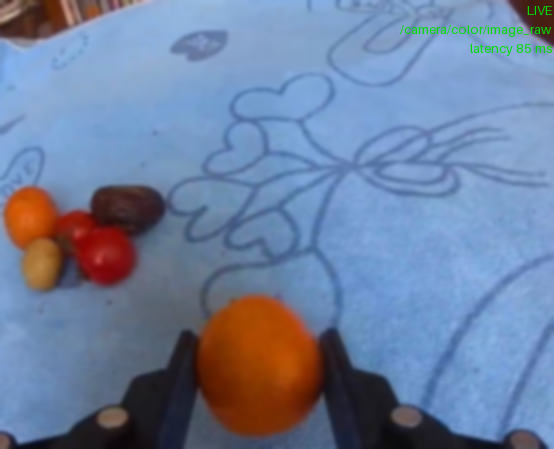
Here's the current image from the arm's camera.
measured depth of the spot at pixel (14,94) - 404 millimeters.
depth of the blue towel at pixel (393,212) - 193 millimeters.
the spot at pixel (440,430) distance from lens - 68 millimeters.
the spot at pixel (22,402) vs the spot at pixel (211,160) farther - The spot at pixel (211,160).
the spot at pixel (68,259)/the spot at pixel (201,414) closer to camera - The spot at pixel (201,414).
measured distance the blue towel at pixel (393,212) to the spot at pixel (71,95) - 336 millimeters.
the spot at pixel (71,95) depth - 356 millimeters.
